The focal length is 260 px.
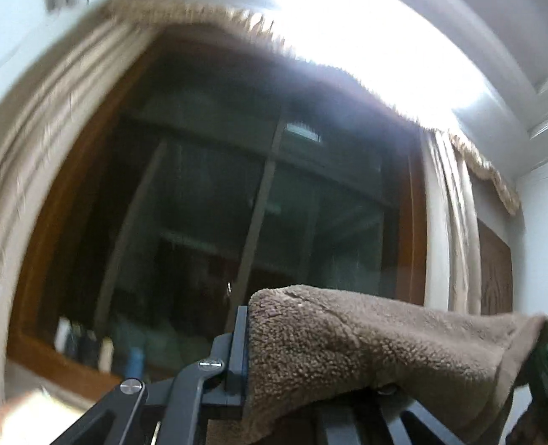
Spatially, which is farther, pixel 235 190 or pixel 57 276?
pixel 235 190

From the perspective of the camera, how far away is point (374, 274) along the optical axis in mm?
1130

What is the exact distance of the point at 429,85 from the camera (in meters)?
1.181

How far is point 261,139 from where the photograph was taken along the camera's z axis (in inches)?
44.73

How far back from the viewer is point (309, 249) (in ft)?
3.436

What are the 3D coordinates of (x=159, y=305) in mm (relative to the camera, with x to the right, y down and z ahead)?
(-380, 273, 776)

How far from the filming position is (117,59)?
0.779 m

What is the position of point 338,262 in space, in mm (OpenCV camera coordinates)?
(275, 166, 1083)

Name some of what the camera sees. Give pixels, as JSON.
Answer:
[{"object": "fleece garment", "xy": [367, 339]}]

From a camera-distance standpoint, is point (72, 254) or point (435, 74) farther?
point (435, 74)

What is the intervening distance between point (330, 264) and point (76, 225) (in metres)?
0.999

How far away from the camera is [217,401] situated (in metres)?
0.059

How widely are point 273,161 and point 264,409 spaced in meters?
1.092

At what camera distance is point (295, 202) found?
1091 millimetres

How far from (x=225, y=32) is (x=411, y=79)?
3.434ft

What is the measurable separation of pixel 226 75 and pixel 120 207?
0.856 m

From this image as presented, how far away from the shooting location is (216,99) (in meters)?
1.129

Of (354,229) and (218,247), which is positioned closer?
(218,247)
